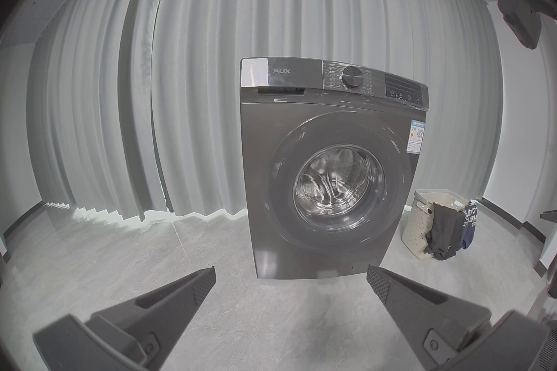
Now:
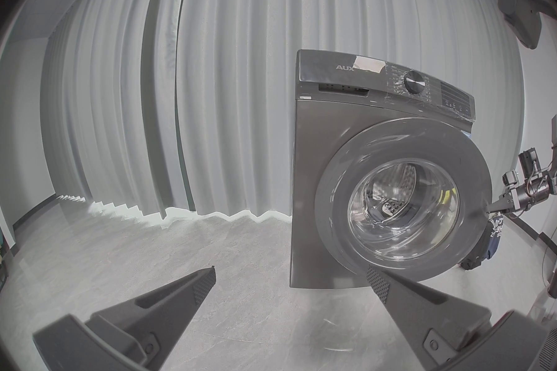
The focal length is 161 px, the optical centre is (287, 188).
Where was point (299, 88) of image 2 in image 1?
[241, 93]
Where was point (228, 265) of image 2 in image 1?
[202, 259]
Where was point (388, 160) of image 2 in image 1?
[329, 152]
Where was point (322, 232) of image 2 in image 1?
[274, 221]
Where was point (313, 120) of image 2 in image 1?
[255, 120]
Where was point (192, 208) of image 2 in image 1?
[170, 209]
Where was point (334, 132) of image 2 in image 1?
[275, 129]
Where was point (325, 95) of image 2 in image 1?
[265, 98]
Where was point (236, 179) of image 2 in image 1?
[210, 179]
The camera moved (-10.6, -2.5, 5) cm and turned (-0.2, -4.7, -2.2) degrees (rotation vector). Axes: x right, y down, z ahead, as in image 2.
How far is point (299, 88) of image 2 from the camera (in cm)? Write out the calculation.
Match in image 1: (241, 93)
Lens distortion: too large to triangulate
Estimated depth ≈ 33.2 cm
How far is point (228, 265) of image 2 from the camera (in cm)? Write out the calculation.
Match in image 1: (202, 259)
Lens distortion: too large to triangulate
Estimated depth ≈ 74.7 cm
